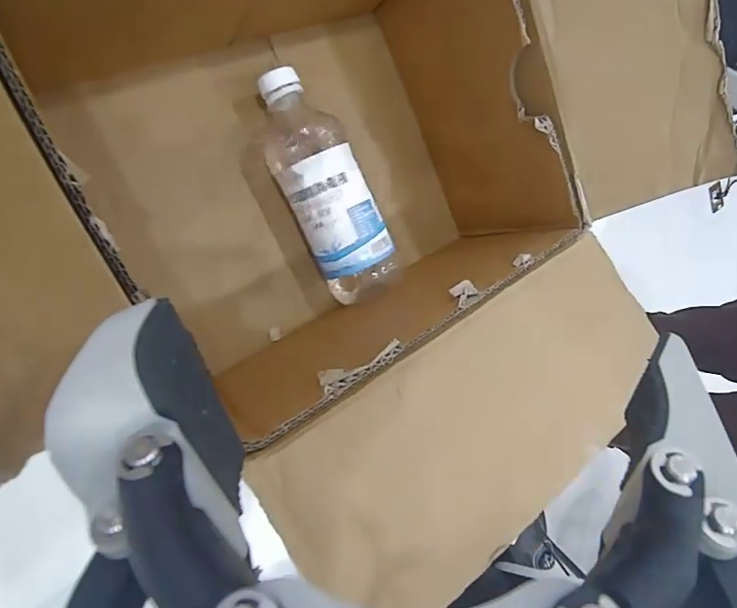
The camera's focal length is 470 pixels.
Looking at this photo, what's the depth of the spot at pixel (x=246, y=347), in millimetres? Its depth is about 384 mm.
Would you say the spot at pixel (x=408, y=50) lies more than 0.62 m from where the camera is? no
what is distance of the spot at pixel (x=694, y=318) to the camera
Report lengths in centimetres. The camera is 87.2 cm from the spot at pixel (x=694, y=318).
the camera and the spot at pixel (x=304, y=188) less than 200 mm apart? no
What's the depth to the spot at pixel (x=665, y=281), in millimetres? It's 1731 mm away.
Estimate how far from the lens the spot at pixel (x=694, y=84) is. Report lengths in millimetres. About 305 mm.
